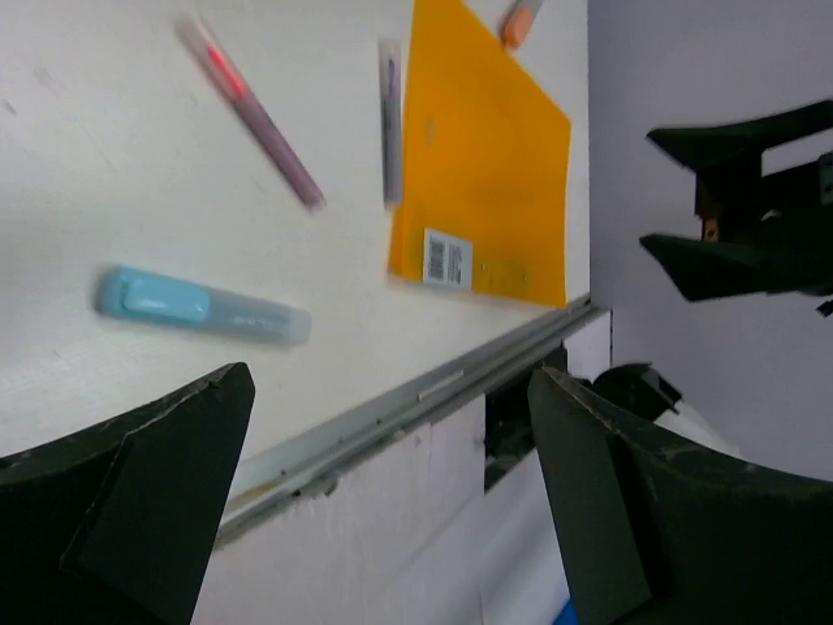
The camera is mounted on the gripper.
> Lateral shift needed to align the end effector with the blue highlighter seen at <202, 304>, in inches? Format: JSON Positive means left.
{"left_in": 3.8}
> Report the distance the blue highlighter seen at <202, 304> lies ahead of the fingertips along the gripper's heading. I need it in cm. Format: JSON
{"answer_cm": 8.2}
